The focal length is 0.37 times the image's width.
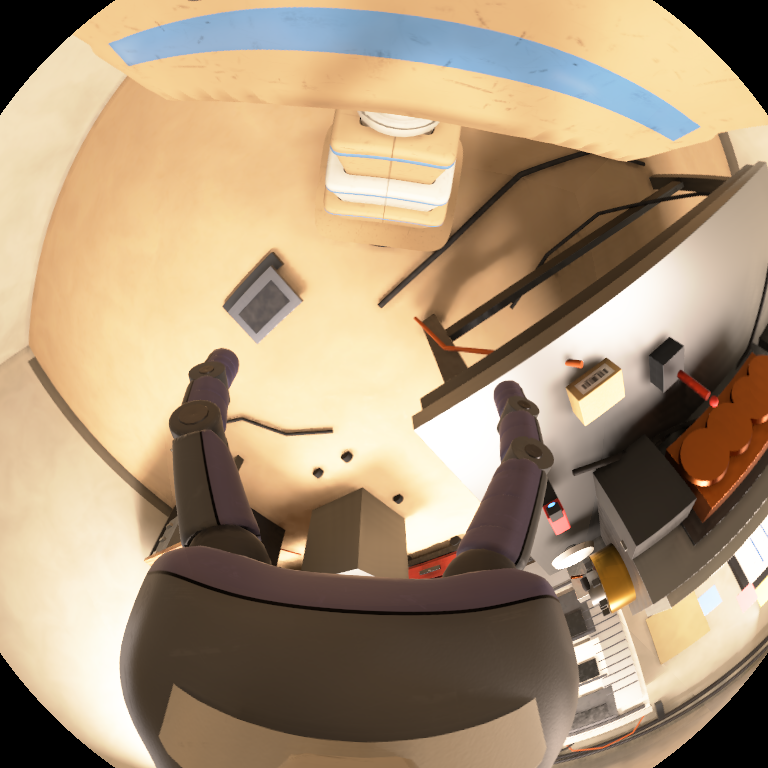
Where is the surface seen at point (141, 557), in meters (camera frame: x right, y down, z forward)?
(-2.259, 1.616, 1.575)

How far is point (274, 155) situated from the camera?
884 millimetres

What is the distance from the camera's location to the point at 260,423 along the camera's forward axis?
1.572m

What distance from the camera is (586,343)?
0.491 metres

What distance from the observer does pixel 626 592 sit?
1.806ft

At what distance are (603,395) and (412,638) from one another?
66.0 centimetres

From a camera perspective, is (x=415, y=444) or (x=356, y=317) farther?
(x=415, y=444)

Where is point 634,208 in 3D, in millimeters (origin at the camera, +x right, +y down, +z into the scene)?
(1161, -814, 754)

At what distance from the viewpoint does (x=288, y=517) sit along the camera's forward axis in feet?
6.858

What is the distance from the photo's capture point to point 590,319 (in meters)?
0.464

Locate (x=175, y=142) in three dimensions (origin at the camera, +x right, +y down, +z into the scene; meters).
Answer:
(-1.045, -1.211, 0.757)

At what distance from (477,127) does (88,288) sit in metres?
2.316

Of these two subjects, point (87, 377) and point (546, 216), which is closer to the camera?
point (546, 216)

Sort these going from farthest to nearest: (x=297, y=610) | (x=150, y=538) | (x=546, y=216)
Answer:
(x=150, y=538)
(x=546, y=216)
(x=297, y=610)

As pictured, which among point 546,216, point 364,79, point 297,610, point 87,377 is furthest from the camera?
point 87,377

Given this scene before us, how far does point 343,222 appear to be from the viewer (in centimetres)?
89.6

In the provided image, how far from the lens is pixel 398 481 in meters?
1.837

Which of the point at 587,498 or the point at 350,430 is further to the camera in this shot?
the point at 350,430

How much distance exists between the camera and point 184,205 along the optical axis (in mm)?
948

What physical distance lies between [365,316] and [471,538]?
4.174 feet

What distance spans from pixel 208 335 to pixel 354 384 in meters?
0.847

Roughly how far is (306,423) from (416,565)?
179.3cm

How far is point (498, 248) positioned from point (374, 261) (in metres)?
0.569
